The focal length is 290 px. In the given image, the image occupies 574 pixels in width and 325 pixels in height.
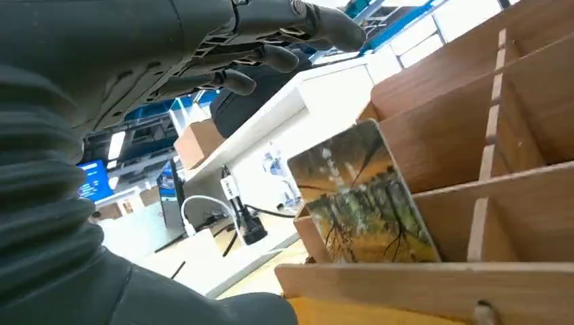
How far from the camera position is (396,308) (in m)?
0.097

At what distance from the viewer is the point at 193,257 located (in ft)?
1.321

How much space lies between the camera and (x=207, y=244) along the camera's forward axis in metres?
0.406

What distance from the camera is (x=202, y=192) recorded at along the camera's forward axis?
1281mm

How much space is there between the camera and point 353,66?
59.7cm
